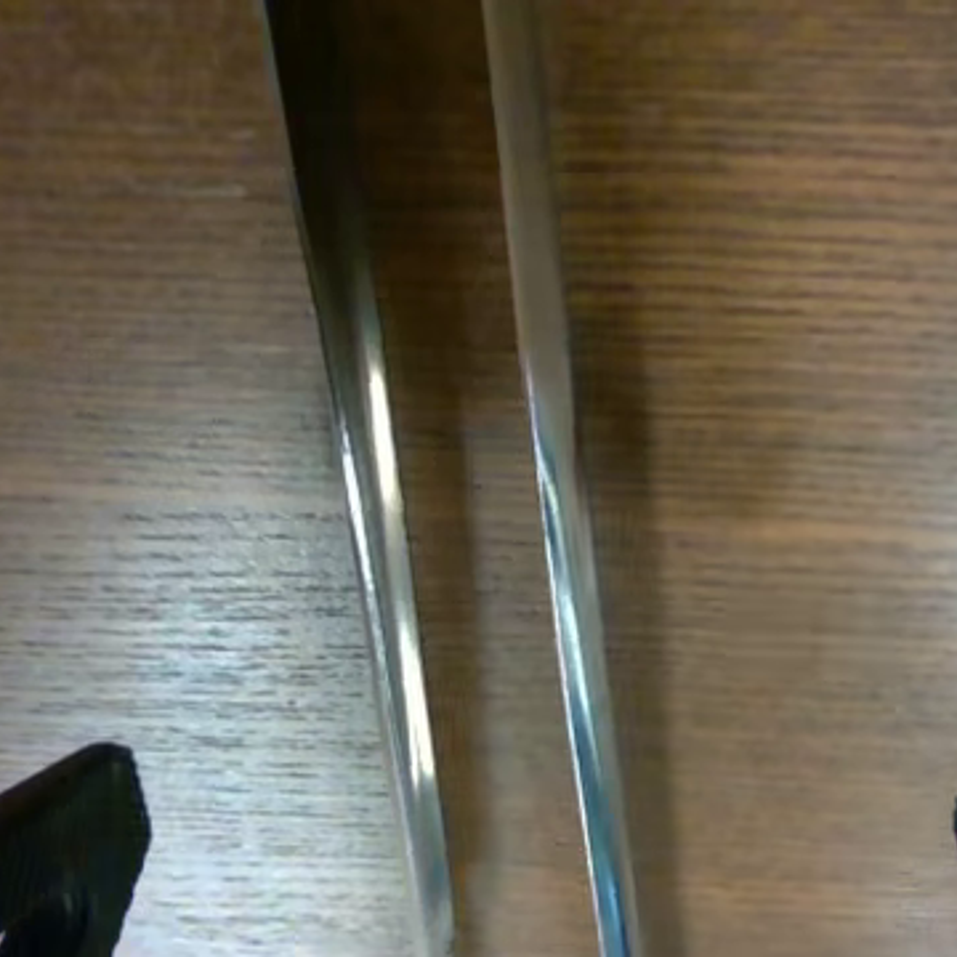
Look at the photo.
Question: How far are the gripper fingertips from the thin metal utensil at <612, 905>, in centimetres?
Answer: About 6.8 cm.

